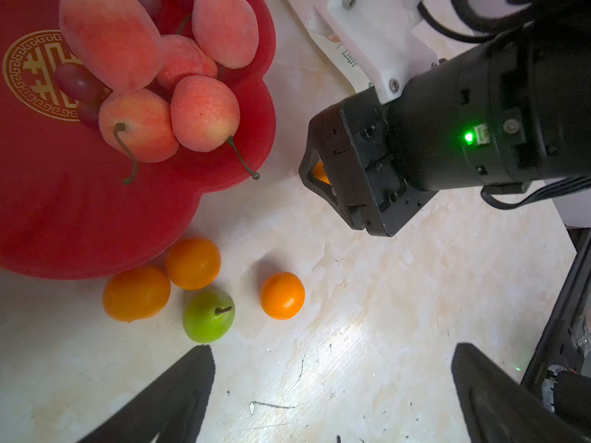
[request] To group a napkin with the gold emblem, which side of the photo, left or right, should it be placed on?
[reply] Left.
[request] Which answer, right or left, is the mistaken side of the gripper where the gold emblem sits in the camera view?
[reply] Right.
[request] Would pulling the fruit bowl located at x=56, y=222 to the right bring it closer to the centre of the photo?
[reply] Yes.
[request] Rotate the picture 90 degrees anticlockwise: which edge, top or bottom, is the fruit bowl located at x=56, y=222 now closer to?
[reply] Bottom.
